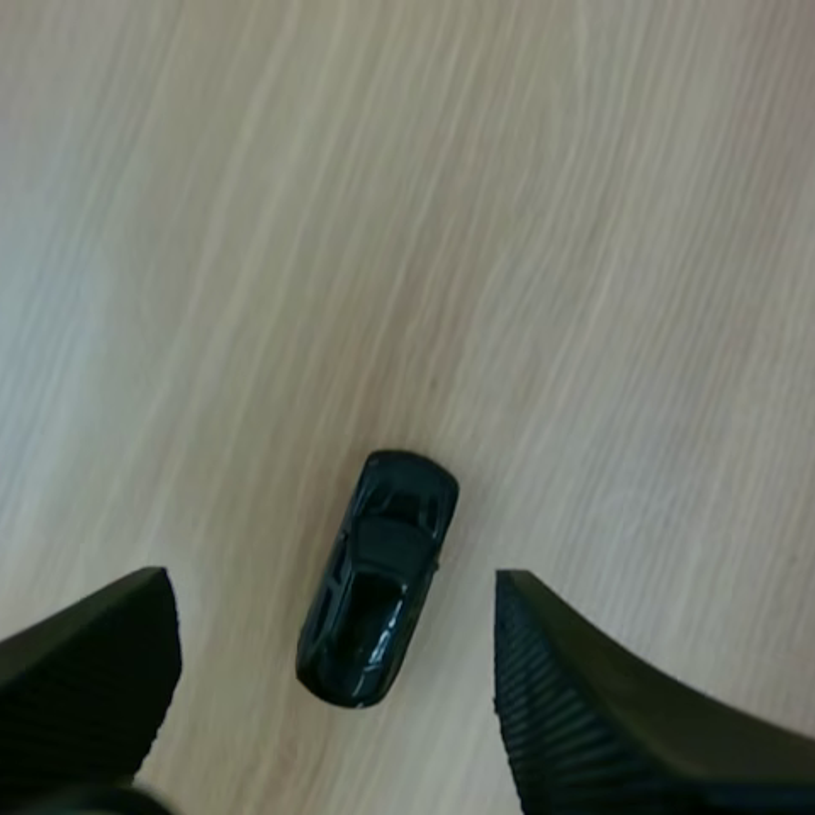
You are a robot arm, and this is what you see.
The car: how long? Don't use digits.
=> seven centimetres
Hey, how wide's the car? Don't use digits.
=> three centimetres
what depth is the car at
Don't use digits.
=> seventeen centimetres
